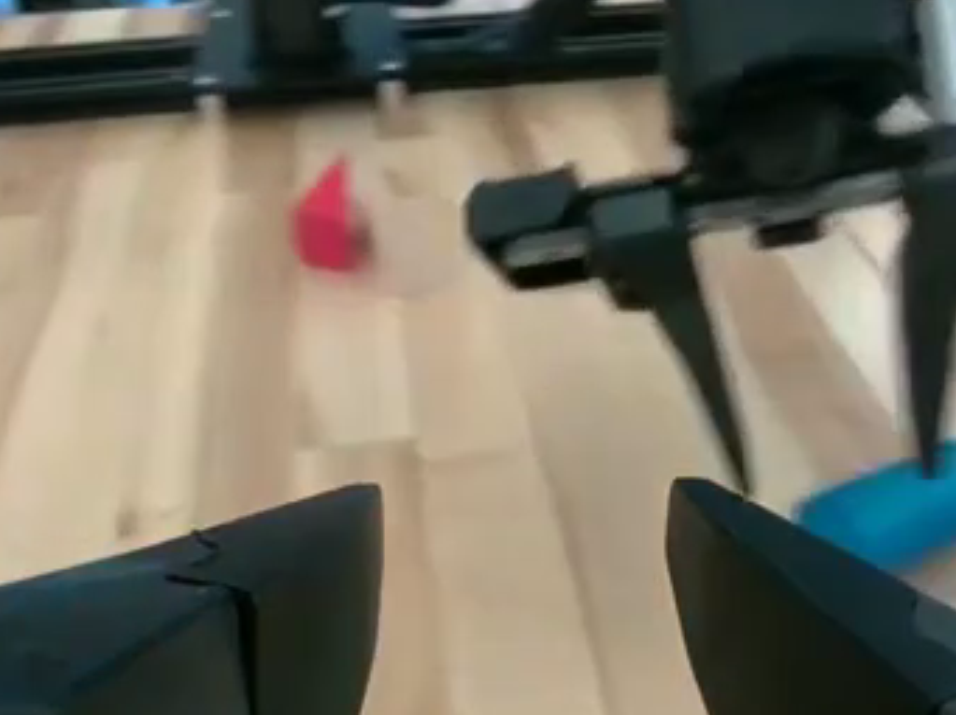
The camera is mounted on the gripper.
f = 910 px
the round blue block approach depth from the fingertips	148 millimetres
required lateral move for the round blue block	right
